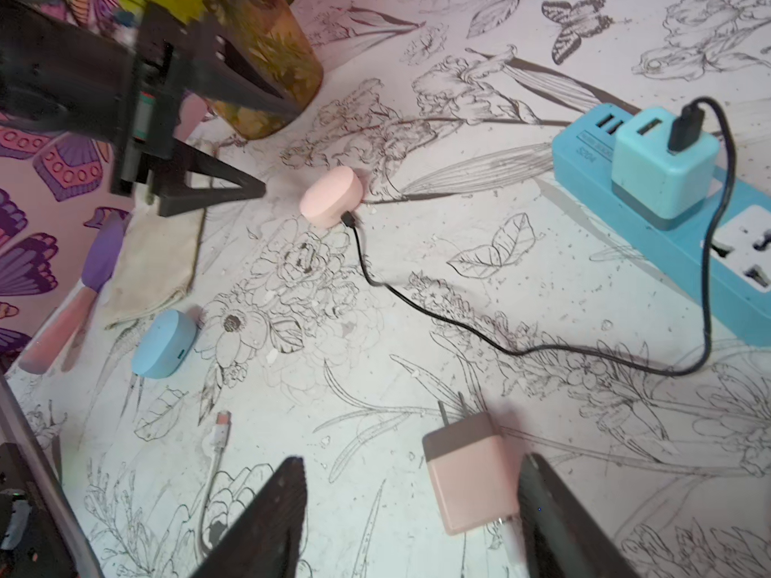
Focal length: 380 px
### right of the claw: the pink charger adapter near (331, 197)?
No.

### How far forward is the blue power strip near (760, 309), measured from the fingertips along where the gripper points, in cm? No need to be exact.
8

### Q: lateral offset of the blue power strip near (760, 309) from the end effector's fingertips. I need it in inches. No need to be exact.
right by 6

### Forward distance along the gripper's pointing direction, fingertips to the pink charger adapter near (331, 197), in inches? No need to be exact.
10

